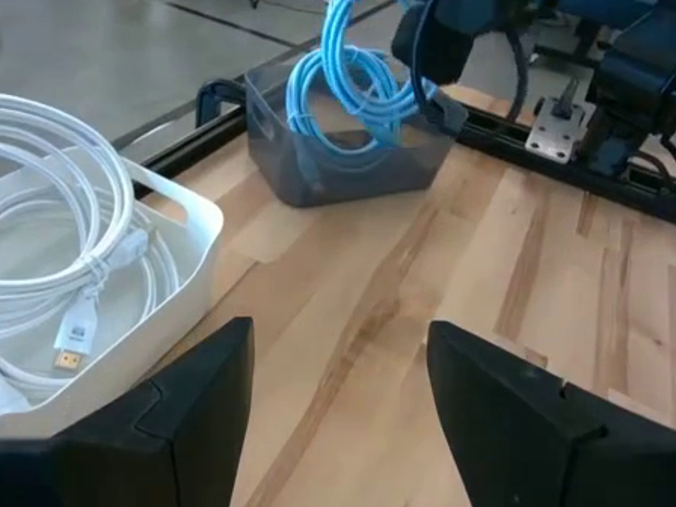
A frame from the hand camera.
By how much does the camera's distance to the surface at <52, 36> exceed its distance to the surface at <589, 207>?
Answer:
~2340 millimeters
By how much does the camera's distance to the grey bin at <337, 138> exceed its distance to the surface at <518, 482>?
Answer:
~382 millimeters
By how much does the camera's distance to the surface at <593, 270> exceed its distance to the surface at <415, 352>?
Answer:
~113 millimeters
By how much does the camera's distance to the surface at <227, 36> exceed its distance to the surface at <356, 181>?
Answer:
~2817 millimeters
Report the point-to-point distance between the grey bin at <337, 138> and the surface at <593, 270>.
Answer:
~271 millimeters
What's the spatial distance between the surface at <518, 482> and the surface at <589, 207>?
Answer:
~555 millimeters
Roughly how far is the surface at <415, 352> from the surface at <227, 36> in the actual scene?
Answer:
~3419 millimeters
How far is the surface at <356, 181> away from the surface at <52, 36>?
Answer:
~3287 millimeters
